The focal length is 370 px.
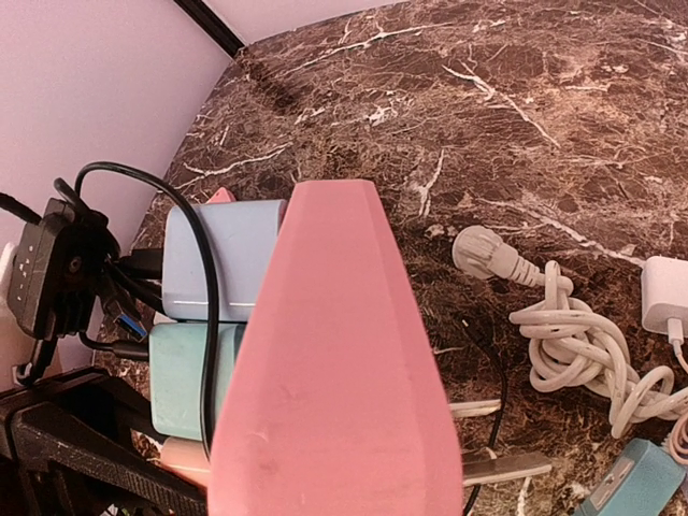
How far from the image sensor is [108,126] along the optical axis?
1.728 ft

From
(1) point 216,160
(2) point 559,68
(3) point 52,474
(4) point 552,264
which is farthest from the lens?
(1) point 216,160

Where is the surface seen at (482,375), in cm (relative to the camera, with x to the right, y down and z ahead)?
(10.2, 8.1, 23.2)

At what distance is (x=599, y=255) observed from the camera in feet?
0.712

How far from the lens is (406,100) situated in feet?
1.196

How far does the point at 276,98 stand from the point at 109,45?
344 millimetres

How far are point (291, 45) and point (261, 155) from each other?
0.806ft

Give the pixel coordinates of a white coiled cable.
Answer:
(581, 344)

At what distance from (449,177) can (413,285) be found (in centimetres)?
10.1

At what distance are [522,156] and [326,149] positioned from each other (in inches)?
8.26

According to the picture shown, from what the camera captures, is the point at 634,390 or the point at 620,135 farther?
the point at 620,135

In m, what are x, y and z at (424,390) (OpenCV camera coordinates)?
(0.012, 0.018, 0.046)

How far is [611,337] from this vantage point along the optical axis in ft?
0.545

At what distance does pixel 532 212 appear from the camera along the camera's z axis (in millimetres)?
255

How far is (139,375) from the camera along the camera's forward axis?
41.7 centimetres

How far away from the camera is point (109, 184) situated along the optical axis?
0.532 meters

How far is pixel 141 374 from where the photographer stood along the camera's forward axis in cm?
41.5

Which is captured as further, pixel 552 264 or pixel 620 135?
pixel 620 135
